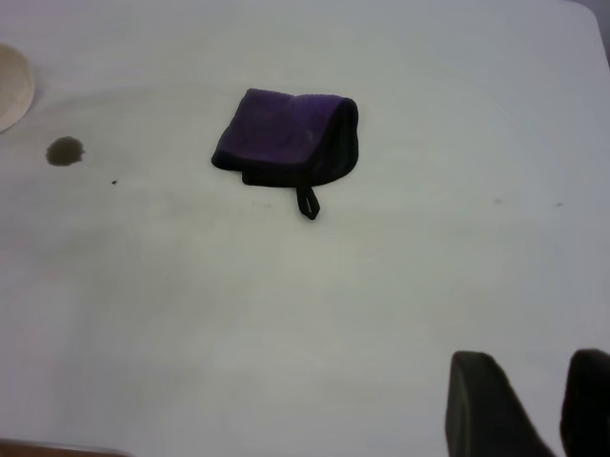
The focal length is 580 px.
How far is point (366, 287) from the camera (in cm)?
50.9
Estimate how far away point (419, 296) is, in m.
0.51
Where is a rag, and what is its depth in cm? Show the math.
Position in the image: (286, 141)
Edges: (237, 108), (351, 170)
Apparent span = √((351 - 237)² + (170 - 108)²) = 130 px
Physical span ≈ 13.7 cm
Depth = focal length × physical span / apparent span = 580 × 13.7 / 130 = 61.1 cm
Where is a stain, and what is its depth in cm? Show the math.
Position in the image: (65, 150)
Edges: (46, 157), (82, 145)
Apparent span = √((82 - 46)² + (157 - 145)²) = 38 px
Physical span ≈ 3.6 cm
Depth = focal length × physical span / apparent span = 580 × 3.6 / 38 = 54.9 cm
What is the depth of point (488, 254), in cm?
52.5
